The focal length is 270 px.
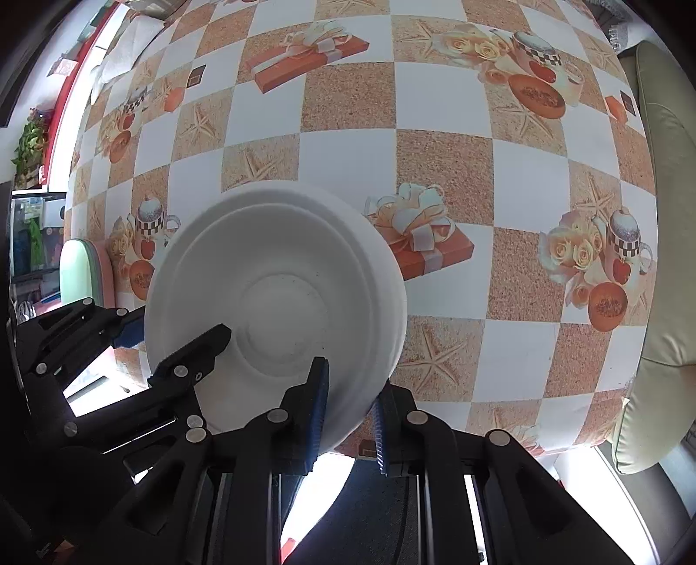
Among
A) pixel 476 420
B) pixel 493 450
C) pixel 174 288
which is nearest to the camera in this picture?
pixel 493 450

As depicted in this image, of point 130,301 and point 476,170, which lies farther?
point 130,301

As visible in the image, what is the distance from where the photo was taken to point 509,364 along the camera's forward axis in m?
0.170

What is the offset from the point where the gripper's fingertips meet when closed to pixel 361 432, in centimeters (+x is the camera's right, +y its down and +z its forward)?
(1.1, 7.3, 6.8)

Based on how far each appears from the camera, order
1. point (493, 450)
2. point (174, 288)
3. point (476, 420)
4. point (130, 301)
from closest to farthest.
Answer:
point (493, 450) < point (174, 288) < point (476, 420) < point (130, 301)

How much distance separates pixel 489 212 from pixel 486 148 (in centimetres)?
4.6

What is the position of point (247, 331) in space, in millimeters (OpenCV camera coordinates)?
(-61, 22, 159)

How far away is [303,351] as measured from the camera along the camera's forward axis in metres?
0.154

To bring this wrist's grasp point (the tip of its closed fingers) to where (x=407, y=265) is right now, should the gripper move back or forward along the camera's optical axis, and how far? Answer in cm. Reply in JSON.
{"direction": "forward", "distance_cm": 4.4}

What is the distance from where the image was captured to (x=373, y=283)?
0.108 m

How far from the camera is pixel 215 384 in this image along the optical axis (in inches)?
5.58

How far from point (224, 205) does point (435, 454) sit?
0.138m

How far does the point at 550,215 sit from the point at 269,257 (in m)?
0.192

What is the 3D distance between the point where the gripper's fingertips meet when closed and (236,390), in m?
0.073

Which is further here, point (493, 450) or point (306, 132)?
point (306, 132)

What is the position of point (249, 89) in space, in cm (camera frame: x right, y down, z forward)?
(-8.1, -17.2, 16.6)

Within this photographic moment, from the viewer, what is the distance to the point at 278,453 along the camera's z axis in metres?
0.067

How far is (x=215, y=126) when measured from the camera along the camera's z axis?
0.177 metres

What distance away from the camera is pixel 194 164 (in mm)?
187

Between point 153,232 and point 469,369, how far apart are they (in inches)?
11.84

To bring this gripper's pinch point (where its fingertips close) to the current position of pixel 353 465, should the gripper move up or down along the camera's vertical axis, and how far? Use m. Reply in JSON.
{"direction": "down", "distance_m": 0.115}

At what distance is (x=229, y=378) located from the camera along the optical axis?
0.148 metres

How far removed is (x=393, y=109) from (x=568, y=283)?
179mm

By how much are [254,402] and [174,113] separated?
0.901 ft

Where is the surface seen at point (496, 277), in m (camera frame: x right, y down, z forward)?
(0.102, -0.012, 0.163)

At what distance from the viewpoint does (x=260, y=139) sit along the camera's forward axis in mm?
173

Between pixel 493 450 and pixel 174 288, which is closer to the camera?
pixel 493 450
